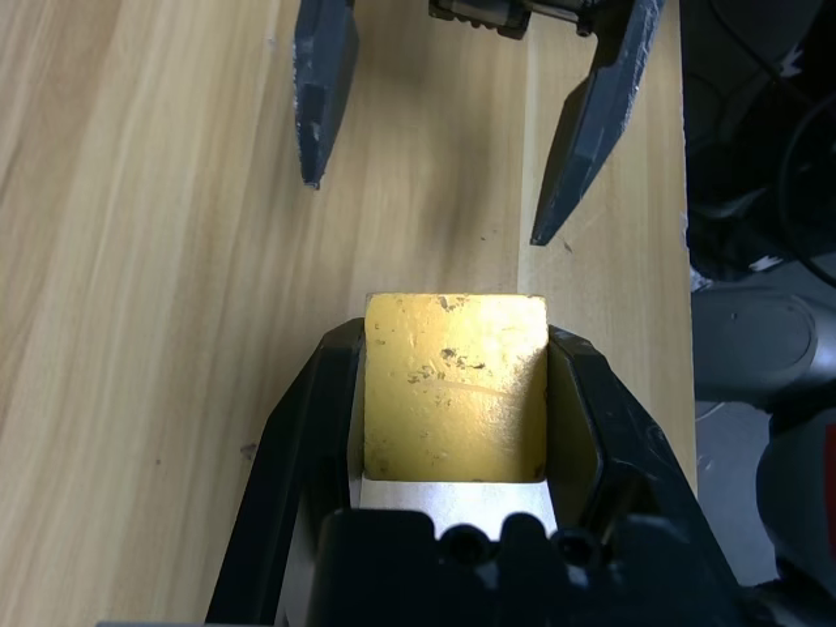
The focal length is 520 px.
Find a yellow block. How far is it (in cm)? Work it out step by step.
Pixel: (453, 359)
Edges: (455, 294), (455, 480)
Span in pixels = 480 - 294 = 186 px
Physical span: about 3.9 cm
Distance = focal length * physical span / span in pixels = 520 * 3.9 / 186 = 10.9 cm
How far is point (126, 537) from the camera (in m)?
0.207
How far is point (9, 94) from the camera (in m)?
0.245
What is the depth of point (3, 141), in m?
0.239
